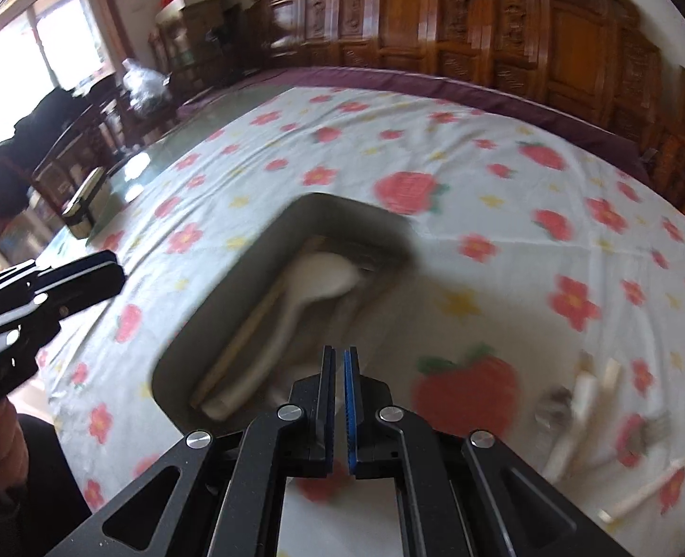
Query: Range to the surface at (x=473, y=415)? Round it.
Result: 0.17 meters
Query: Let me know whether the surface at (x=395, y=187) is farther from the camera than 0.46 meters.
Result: no
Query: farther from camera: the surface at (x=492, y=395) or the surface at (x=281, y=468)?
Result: the surface at (x=492, y=395)
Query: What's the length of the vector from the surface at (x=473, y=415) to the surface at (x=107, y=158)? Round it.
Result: 1.31 meters
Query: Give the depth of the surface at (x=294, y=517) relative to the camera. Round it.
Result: 0.14 meters
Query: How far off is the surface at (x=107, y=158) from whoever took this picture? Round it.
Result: 0.79 meters
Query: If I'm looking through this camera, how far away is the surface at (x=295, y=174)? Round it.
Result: 0.36 meters
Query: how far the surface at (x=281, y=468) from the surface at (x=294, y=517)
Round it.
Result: 0.13 meters
